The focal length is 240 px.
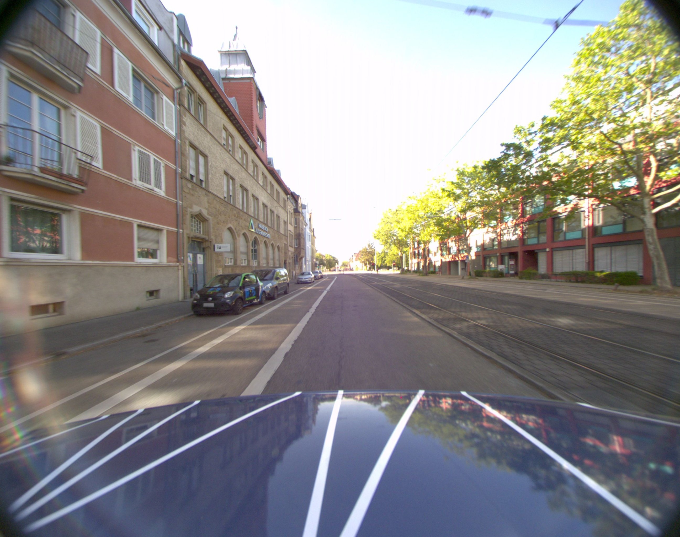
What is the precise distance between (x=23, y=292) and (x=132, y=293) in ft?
10.4

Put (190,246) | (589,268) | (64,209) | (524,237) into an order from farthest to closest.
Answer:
1. (524,237)
2. (589,268)
3. (190,246)
4. (64,209)

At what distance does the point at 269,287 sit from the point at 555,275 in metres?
24.2

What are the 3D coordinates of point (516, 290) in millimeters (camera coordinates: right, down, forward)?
(11976, 1301, 16327)

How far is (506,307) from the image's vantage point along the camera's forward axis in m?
8.60

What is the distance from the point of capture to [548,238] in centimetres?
2358

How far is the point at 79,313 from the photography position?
742 cm

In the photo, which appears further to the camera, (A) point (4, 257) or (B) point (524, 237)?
(B) point (524, 237)

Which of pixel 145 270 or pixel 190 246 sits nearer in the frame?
pixel 145 270

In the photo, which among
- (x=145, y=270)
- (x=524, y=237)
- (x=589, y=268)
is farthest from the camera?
(x=524, y=237)

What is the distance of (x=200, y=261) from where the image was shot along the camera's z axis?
14454 millimetres

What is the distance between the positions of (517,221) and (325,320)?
29.9 metres

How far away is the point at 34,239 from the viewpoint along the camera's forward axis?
22.5ft

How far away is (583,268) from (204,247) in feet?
96.9

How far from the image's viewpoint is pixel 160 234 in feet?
35.6

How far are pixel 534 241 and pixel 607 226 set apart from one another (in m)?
6.07

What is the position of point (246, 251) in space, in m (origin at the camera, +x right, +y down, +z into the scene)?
(-8.38, -1.76, 21.11)

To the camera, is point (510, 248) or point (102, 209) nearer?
point (102, 209)

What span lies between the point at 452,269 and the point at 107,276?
4804cm

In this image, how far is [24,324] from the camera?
6124mm

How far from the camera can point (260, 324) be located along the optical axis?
7602 millimetres

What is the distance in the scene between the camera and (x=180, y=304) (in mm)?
11726

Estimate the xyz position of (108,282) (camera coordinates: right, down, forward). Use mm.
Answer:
(-8134, 407, 8343)
